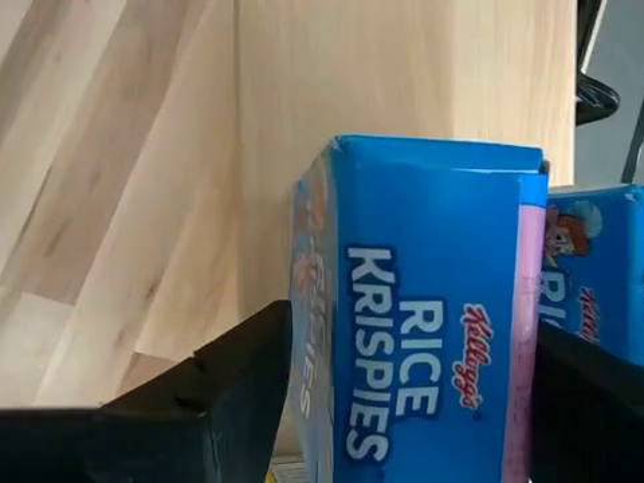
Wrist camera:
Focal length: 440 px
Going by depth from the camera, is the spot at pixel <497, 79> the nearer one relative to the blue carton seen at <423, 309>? No
